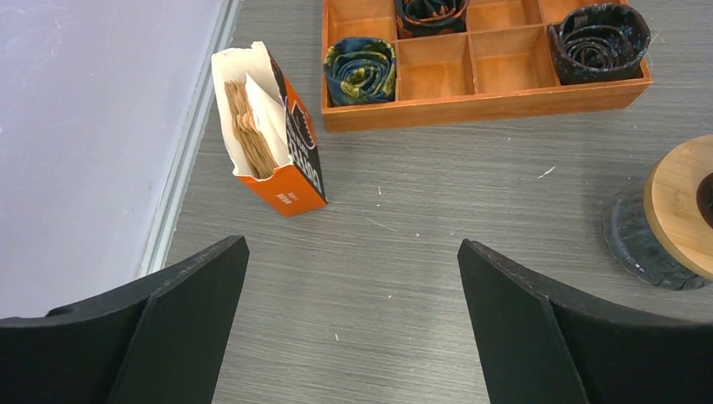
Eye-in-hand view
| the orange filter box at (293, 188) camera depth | 13.7 in |
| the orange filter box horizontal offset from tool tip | left 2.3 in |
